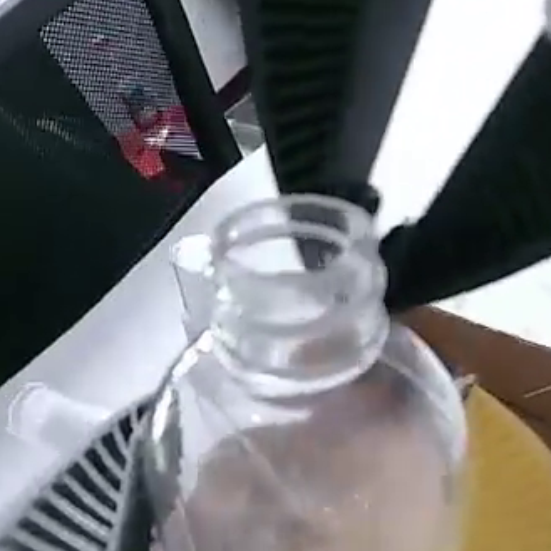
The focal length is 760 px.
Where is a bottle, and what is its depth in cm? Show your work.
Location: (305, 437)
Edge pixels: (144, 458), (459, 458)
Size in pixels = 459 − 144 = 315 px
Real size ≈ 4.2 cm
Depth = focal length × real size / size in pixels = 760 × 4.2 / 315 = 10.1 cm
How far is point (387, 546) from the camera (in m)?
0.093
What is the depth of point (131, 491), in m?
0.102
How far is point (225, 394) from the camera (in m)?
0.097
